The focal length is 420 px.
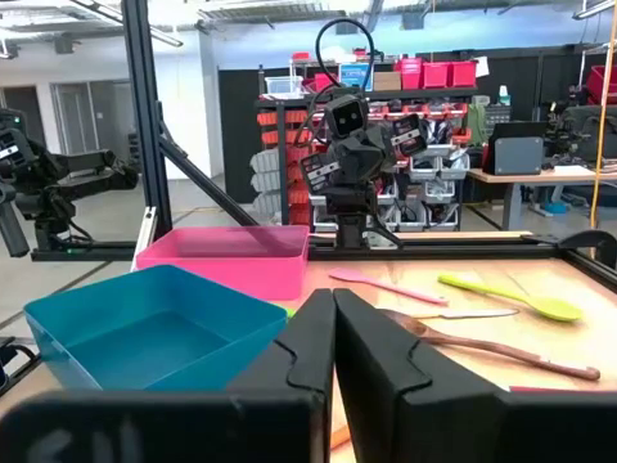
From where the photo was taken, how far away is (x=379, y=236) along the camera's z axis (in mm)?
817

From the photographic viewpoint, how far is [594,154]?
2.655m

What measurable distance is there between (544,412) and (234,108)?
177.25 inches

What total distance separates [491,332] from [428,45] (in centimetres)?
491.9

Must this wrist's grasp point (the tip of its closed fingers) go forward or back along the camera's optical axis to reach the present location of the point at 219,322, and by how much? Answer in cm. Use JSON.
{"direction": "forward", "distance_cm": 39.9}

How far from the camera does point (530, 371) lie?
0.426 meters

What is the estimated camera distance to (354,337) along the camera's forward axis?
0.082 metres

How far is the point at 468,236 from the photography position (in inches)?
33.38

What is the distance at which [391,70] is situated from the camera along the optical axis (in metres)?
2.408

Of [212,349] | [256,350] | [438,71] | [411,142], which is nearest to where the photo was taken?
[256,350]

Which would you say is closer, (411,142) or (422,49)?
(411,142)

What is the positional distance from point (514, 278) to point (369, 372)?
0.662 m

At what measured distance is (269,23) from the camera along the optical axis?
15.456ft

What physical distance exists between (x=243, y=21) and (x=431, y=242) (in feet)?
15.388

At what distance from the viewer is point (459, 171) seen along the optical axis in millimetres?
2236

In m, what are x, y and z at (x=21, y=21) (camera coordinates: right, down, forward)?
(-3.349, -2.450, 4.678)

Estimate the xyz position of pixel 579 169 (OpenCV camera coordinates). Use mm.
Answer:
(1472, -340, 2328)

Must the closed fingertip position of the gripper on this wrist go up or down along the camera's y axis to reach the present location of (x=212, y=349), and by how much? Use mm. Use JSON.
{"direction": "down", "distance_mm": 117}

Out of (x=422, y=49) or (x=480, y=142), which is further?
(x=422, y=49)

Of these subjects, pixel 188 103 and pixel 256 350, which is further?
pixel 188 103

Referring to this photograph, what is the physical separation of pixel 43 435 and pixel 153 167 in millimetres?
760

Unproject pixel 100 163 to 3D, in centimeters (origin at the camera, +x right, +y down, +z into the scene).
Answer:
(-39.7, -12.9, 77.7)

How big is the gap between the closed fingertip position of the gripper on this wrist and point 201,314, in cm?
45.9

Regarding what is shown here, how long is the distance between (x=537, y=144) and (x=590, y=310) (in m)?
1.921

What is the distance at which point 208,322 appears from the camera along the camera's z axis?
20.63 inches

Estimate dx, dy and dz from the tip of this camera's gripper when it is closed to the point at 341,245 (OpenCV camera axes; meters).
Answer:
(0.054, 0.006, 0.666)

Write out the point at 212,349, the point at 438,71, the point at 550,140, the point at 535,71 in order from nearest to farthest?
the point at 212,349, the point at 438,71, the point at 550,140, the point at 535,71
